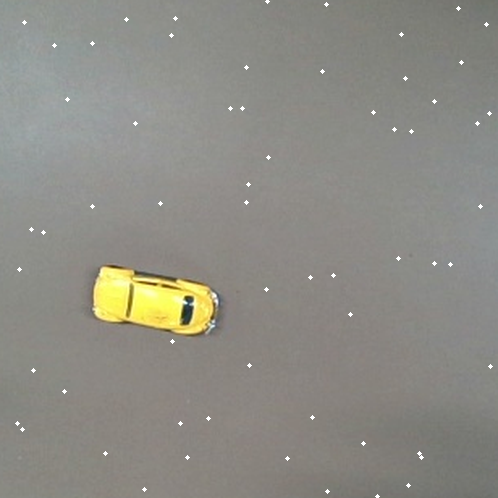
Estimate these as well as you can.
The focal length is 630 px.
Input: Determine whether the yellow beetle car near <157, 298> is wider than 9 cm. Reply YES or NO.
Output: NO.
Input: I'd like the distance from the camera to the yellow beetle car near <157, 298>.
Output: 52.9 cm.
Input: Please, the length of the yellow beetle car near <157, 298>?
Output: 10.9 cm.
